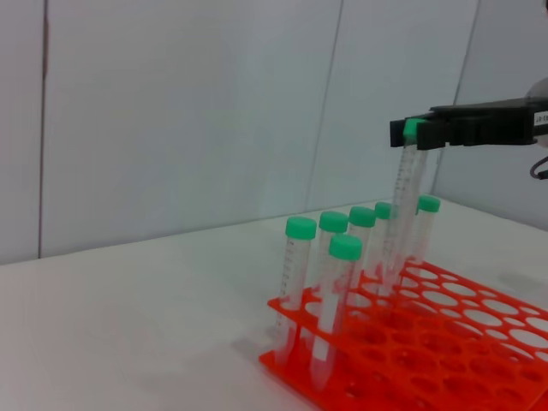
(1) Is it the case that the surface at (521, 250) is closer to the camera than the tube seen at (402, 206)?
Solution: No
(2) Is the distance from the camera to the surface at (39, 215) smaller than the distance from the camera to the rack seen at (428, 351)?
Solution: No
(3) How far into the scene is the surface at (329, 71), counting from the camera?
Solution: 709 mm
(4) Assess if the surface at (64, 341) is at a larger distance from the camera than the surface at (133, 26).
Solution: No
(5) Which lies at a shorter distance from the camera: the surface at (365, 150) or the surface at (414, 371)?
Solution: The surface at (414, 371)
